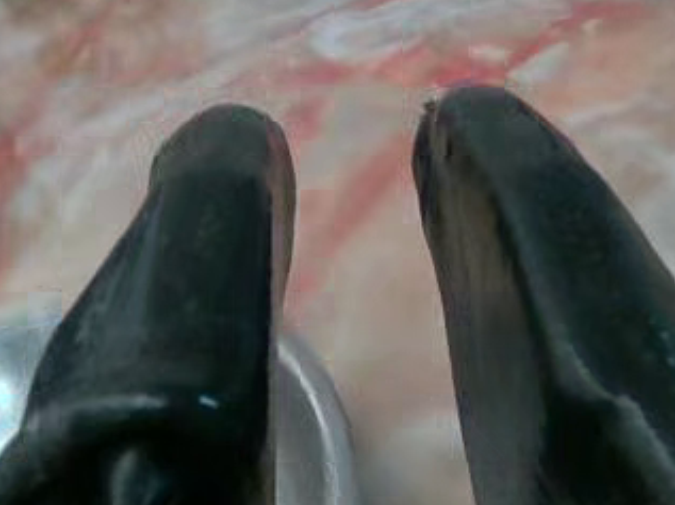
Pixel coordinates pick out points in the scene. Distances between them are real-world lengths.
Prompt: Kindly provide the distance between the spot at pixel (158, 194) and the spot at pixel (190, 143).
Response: about 0.012 m

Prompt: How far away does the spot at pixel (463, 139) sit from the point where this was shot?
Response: about 0.083 m

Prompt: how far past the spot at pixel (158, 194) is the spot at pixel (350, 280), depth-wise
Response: about 0.180 m

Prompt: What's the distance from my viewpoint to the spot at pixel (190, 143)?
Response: about 0.087 m

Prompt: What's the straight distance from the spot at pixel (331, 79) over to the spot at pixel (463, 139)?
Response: about 0.321 m

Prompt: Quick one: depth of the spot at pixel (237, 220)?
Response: about 0.069 m

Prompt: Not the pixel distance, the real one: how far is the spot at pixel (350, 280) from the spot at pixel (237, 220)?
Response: about 0.189 m

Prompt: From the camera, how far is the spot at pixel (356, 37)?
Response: about 0.430 m

